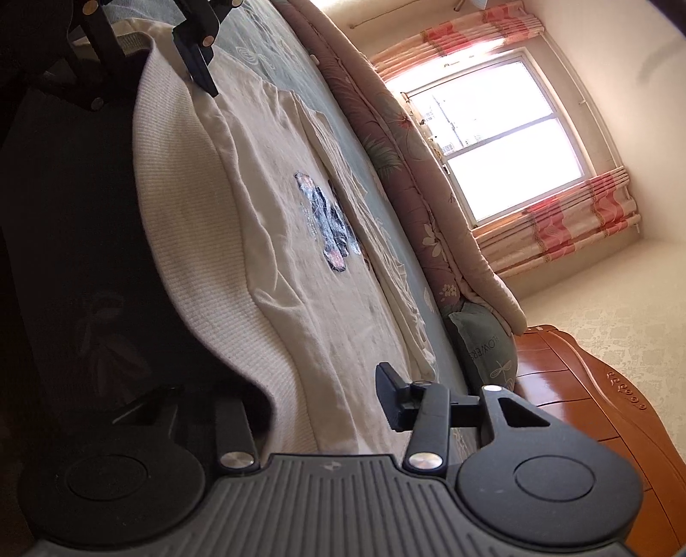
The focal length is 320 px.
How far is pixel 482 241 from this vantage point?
2.365 m

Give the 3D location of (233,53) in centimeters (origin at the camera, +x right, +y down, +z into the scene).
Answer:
(-11.2, -27.8, 27.8)

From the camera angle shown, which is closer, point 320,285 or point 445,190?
point 320,285

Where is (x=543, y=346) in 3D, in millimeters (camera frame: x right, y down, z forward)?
(1095, 270, 1381)

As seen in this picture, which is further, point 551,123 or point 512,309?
point 551,123

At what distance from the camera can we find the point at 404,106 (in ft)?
7.947

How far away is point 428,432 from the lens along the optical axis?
0.224ft

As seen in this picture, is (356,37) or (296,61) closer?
(296,61)

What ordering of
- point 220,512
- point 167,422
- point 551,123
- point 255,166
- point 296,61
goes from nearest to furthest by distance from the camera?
point 220,512
point 167,422
point 255,166
point 296,61
point 551,123

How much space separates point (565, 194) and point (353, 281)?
2705mm

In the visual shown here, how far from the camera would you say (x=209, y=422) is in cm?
7.3

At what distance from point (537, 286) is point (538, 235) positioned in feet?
1.473

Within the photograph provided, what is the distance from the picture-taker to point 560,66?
182.3cm

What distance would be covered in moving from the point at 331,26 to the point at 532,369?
5.742 ft

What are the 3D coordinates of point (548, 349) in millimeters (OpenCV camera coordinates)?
(1098, 277, 1333)

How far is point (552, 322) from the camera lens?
1783 millimetres

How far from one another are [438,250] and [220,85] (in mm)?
966

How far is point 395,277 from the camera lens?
0.482 metres

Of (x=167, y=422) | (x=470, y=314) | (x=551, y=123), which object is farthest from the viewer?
(x=551, y=123)

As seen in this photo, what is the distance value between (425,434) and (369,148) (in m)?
1.131

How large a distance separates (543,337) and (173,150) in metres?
1.874

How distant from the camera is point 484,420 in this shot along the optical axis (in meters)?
0.075

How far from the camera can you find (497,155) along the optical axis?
2359mm
